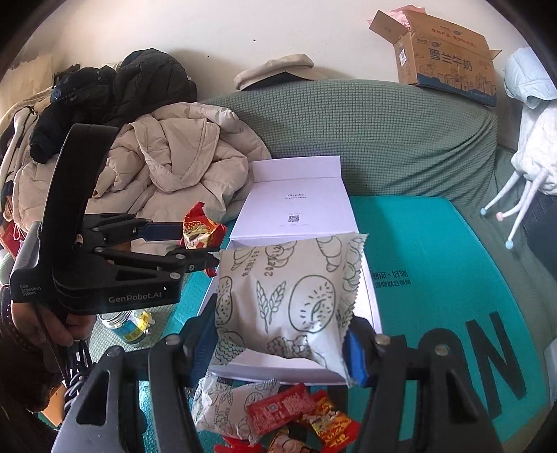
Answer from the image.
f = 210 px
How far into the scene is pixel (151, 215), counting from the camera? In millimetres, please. 431 mm
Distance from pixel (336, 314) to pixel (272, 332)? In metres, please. 0.03 m
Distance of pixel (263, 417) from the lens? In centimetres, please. 17 cm
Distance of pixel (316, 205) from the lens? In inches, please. 16 in
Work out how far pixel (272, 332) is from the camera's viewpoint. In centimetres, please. 9 cm
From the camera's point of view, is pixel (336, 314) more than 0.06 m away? Yes
